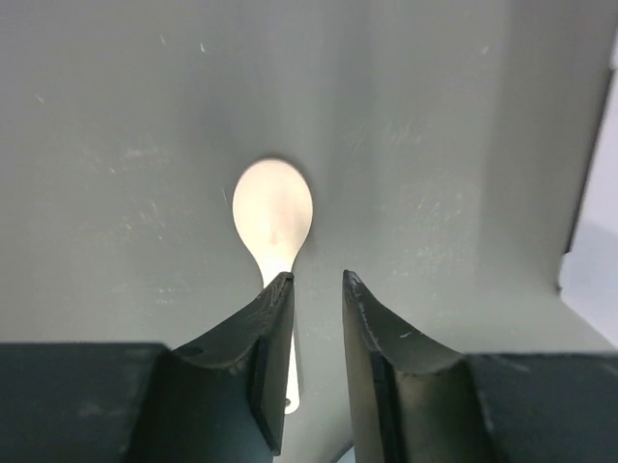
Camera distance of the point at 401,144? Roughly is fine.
About 16 cm.
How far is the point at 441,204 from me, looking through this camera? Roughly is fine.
About 17 cm.
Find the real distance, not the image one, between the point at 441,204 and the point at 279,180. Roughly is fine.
About 7 cm.
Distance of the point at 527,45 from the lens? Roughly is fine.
About 15 cm.
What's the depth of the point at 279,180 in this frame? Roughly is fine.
About 16 cm.
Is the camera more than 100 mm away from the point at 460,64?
Yes.
